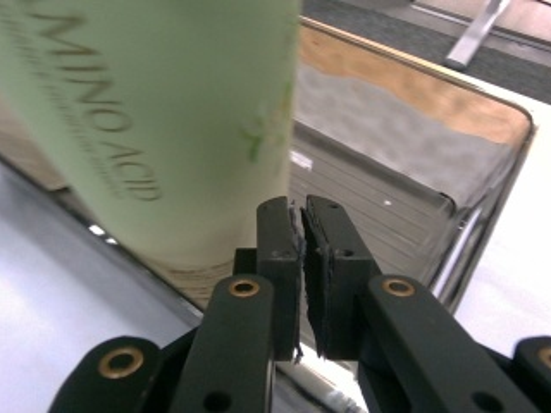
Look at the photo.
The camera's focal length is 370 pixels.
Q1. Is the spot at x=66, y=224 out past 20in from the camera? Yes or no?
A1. no

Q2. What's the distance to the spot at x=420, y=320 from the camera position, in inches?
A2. approx. 2.5in

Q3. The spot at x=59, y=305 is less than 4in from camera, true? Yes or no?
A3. no

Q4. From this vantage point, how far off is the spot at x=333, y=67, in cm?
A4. approx. 21.1cm

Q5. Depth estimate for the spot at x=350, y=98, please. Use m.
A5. approx. 0.221m

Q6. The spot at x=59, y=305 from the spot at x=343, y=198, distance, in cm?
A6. approx. 17.1cm

